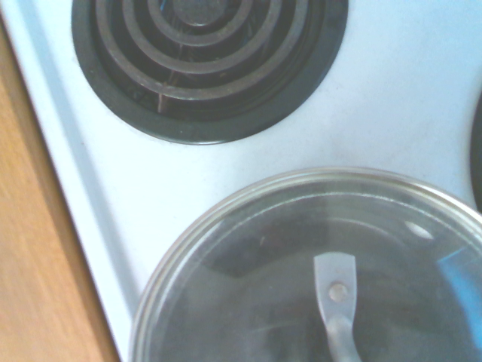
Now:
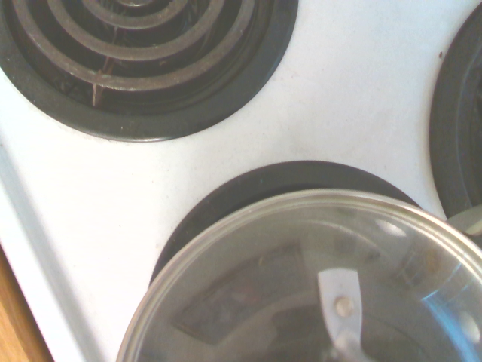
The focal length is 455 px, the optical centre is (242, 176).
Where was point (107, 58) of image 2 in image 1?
[172, 71]
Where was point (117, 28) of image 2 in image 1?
[182, 45]
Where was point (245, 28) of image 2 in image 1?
[294, 44]
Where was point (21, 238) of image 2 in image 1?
[95, 223]
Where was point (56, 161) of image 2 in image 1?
[126, 159]
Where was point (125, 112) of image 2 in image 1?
[185, 118]
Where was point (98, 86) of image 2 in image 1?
[163, 95]
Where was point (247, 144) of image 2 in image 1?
[291, 149]
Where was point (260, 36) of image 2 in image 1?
[308, 51]
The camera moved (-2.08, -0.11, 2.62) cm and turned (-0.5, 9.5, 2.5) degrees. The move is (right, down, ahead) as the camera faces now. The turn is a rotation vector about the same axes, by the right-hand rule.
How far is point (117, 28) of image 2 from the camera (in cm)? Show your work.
Same point in image 1: (182, 45)
Lens distortion: small
Corrected for the turn = (182, 45) rotated by (0.5, -9.5, -2.5) degrees = (96, 40)
Parallax in x = 96 - 117 = -21 px
Pixels from centre = 96 - 242 = -146 px
Depth = (focal length · move right - pixels from centre · move ahead) / parallax = (455 · (-2.08) - (-146) · 2.62) / (-21) = (-946.4 - (-382.52)) / (-21) = -563.88 / (-21) = 26.9 cm
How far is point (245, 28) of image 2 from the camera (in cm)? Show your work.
Same point in image 1: (294, 44)
Lens distortion: small
Corrected for the turn = (294, 44) rotated by (0.5, -9.5, -2.5) degrees = (212, 40)
Parallax in x = 212 - 245 = -33 px
Pixels from centre = 212 - 242 = -30 px
Depth = (focal length · move right - pixels from centre · move ahead) / parallax = (455 · (-2.08) - (-30) · 2.62) / (-33) = (-946.4 - (-78.6)) / (-33) = -867.8 / (-33) = 26.3 cm
